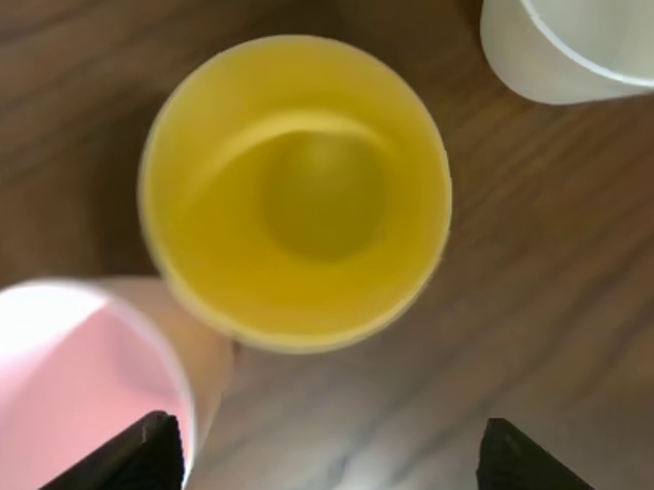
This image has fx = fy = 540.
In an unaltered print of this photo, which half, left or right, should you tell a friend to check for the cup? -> right
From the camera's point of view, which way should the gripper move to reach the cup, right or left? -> right
